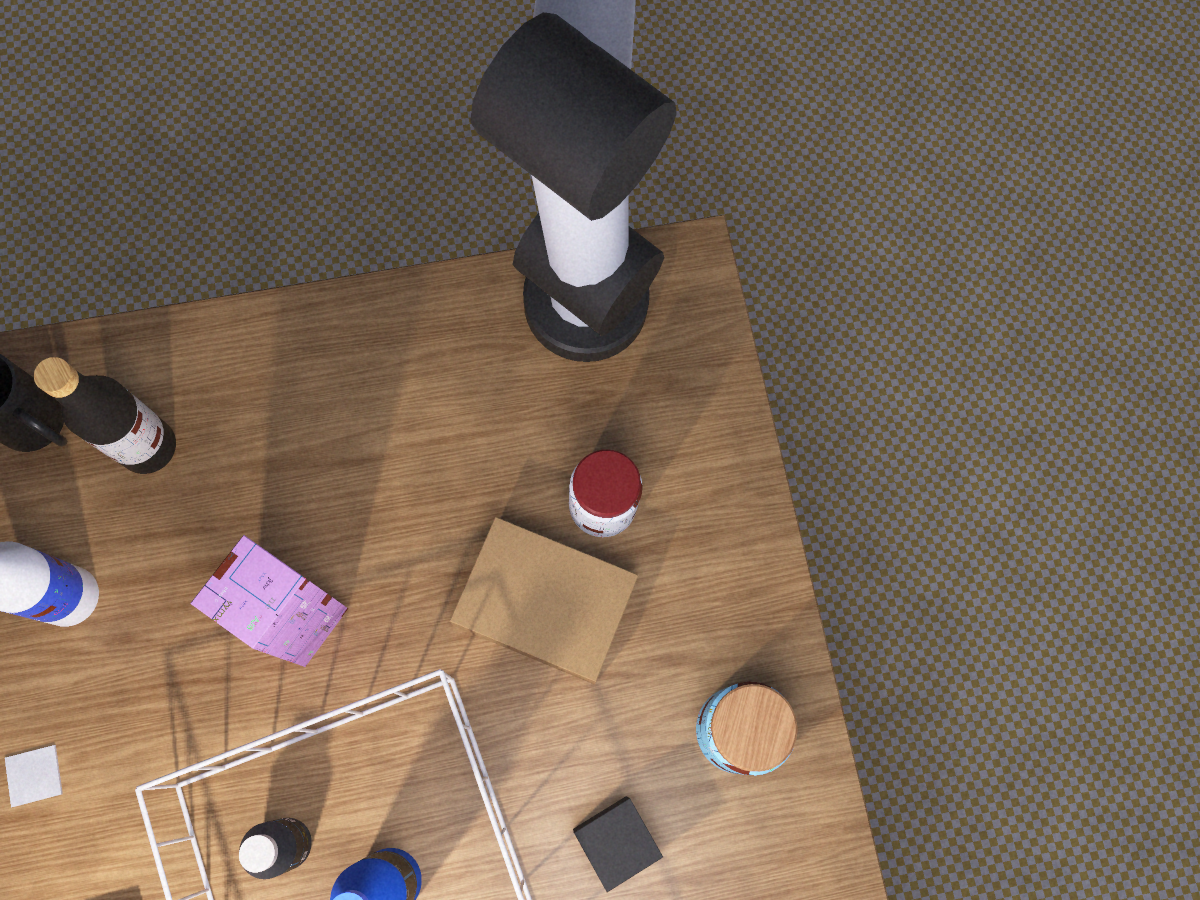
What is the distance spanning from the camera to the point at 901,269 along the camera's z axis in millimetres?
2136

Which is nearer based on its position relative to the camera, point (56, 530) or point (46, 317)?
point (56, 530)

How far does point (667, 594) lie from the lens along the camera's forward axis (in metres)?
1.175

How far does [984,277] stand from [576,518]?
1283 mm

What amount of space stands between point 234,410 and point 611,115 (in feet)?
1.966

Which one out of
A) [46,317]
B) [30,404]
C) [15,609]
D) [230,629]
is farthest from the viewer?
[46,317]

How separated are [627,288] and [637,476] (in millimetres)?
177

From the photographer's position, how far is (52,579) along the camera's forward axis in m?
1.047

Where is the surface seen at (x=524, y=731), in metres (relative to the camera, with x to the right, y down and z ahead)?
(-0.074, 0.274, 1.136)

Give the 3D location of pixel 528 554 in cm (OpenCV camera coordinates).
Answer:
(-7.0, 10.2, 113.4)

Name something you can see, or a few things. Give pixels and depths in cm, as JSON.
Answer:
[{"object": "box", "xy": [269, 604], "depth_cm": 95.4}, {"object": "jar", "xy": [604, 493], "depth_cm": 109.2}]

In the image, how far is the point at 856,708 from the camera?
1.933 metres

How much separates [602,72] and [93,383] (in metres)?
0.538

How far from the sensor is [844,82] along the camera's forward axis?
7.316ft

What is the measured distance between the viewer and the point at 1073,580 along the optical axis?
2.001 m

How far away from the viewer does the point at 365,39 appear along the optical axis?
2.215 meters

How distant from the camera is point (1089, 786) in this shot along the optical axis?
6.282 ft

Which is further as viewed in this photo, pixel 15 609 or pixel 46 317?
pixel 46 317
